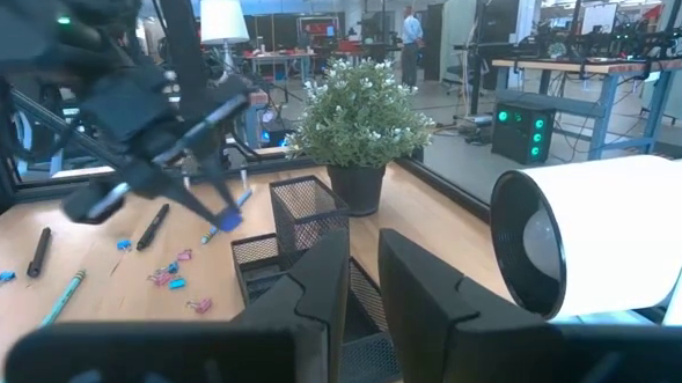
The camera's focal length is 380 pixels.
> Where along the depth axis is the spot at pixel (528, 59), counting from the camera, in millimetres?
3085 mm or so.
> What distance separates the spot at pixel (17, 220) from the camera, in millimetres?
Roughly 578 mm.
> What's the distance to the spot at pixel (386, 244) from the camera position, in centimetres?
Approximately 9.6 cm.
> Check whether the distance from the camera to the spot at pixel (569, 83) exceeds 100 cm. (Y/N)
Y
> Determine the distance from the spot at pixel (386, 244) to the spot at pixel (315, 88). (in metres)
Estimated: 0.402 m.
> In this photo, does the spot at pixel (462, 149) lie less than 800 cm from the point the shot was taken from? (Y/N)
Y
